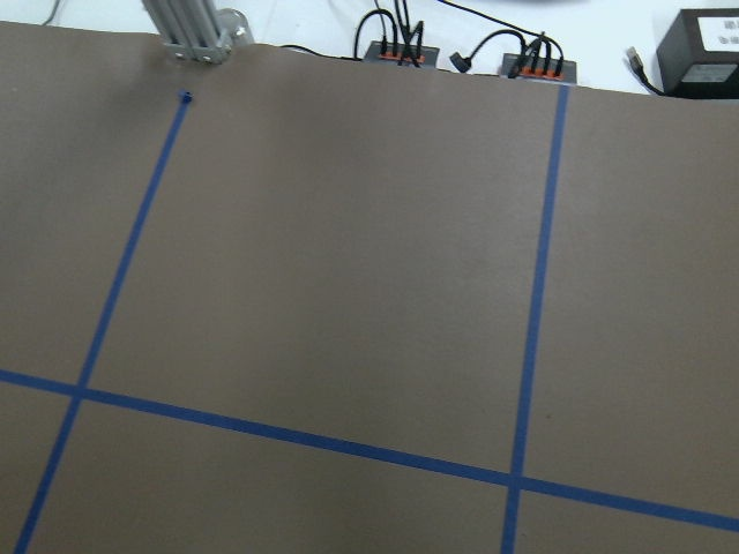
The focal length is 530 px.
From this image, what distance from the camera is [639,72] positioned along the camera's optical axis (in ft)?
2.213

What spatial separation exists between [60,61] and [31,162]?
0.441 ft

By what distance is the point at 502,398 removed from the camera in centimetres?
46.2

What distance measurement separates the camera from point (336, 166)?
0.549 meters

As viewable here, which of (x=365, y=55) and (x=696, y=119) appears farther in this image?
(x=365, y=55)

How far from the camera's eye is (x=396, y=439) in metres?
0.456

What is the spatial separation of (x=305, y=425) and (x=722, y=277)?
398mm

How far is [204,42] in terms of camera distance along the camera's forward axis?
57.4cm

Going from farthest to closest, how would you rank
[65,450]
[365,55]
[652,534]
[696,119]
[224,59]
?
[365,55] > [224,59] > [696,119] > [65,450] > [652,534]

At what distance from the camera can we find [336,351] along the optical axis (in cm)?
48.5

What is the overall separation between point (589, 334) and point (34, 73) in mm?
668

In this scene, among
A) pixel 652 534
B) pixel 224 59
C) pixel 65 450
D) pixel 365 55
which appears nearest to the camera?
pixel 652 534

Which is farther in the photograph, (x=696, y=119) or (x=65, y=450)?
(x=696, y=119)

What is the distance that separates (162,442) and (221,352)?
0.091 meters

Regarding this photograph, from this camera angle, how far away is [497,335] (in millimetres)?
480

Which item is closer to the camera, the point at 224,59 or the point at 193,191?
the point at 193,191

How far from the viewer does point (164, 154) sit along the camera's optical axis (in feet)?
1.865

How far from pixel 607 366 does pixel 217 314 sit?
356mm

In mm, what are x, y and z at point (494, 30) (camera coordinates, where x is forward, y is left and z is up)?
(699, -162, 321)

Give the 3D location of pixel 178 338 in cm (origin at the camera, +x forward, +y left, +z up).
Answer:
(49.9, 18.0, -5.9)

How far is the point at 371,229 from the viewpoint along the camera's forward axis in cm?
52.3

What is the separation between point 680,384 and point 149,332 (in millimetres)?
477

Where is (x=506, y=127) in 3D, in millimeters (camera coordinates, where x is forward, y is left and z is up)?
(551, -140, 153)
